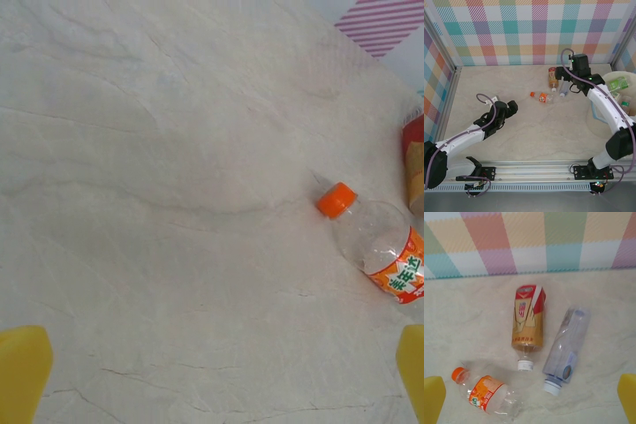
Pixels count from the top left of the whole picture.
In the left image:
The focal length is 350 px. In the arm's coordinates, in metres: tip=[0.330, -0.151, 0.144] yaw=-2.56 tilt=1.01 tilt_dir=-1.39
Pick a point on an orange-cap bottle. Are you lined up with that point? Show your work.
Orange-cap bottle: at (390, 260)
Spot straight below the gripper: (103, 359)
Gap right in the image ~ 0.206 m
Gap up in the image ~ 0.075 m
Image right, in the arm's axes = (cos(yaw), sin(yaw)) = (cos(-2.56), sin(-2.56)) = (-0.836, -0.549)
Image up, in the arm's axes = (-sin(yaw), cos(yaw)) = (0.549, -0.836)
Move = gap right * image right + gap up * image up = 0.206 * (-0.836, -0.549) + 0.075 * (0.549, -0.836) = (-0.131, -0.176) m
New position = tip + move = (0.330, -0.151) + (-0.131, -0.176) = (0.199, -0.327) m
Distance to move = sqrt((-0.131)**2 + (-0.176)**2) = 0.219 m
Lined up (within 0.02 m)? 0.219 >= 0.02, so no
